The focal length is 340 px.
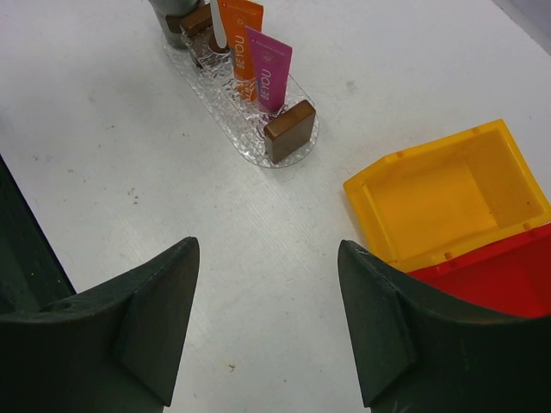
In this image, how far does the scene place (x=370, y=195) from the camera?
380 millimetres

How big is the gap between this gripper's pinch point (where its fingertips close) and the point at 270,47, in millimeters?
217

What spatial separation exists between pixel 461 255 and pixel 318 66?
1.006 ft

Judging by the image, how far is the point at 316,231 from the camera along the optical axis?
41.7 centimetres

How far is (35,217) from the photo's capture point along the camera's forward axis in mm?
425

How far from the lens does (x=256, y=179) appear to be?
0.434 meters

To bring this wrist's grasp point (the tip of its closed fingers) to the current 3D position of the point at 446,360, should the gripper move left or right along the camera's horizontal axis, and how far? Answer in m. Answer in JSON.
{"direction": "right", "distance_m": 0.033}

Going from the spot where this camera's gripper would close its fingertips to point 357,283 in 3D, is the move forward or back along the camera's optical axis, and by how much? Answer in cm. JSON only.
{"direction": "back", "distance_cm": 3.3}

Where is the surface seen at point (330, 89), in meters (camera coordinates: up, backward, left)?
(0.158, -0.464, -0.077)

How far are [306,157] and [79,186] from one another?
0.295m

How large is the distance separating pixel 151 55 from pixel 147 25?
0.053 metres

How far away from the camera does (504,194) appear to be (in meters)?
0.385

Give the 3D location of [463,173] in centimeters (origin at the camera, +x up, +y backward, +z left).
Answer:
(4.1, -43.0, -24.3)

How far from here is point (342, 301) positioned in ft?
1.302

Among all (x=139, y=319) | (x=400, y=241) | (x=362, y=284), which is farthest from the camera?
(x=400, y=241)

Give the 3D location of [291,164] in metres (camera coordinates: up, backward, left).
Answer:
(0.052, -0.437, -0.023)

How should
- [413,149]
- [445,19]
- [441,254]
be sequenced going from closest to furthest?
1. [441,254]
2. [413,149]
3. [445,19]

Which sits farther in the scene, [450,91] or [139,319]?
[450,91]

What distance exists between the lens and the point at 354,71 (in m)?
0.470

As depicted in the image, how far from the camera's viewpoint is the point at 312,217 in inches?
16.60

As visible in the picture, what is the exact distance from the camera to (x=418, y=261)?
1.123 feet

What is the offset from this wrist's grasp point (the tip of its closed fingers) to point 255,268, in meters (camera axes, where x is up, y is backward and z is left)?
(-0.057, -0.258, 0.019)

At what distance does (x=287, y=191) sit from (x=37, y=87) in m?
0.381

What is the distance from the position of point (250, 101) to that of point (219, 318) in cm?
25.3

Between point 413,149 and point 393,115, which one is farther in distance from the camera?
point 393,115

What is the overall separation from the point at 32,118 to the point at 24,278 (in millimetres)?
216

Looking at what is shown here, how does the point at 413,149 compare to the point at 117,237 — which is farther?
the point at 117,237
